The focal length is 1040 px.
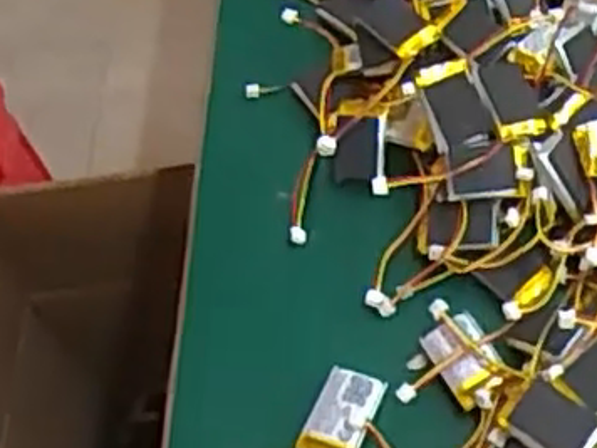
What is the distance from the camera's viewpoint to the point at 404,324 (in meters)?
0.391

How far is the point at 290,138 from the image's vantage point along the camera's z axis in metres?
0.454

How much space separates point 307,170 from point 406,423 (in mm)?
123

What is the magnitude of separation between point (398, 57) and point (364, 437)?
0.501 ft

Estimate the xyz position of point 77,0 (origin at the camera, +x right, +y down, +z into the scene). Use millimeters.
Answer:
(-343, -360, 1766)

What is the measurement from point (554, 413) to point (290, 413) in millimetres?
96

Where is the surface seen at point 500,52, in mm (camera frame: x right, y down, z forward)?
(80, -68, 409)

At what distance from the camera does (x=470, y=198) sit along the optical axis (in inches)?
15.06

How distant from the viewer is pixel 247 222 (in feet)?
1.436

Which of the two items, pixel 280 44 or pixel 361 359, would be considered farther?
pixel 280 44

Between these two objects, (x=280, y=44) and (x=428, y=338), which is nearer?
(x=428, y=338)

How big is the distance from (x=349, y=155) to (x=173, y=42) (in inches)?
51.41

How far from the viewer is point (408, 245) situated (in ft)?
1.322

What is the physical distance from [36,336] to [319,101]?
2.034ft

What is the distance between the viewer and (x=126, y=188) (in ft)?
2.826

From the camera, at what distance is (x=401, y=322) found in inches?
15.43

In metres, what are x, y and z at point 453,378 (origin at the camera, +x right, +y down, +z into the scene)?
(0.054, 0.054, 0.366)

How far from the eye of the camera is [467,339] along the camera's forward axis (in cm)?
37.3

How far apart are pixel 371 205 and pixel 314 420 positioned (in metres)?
0.092

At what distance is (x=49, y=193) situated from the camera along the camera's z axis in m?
0.865
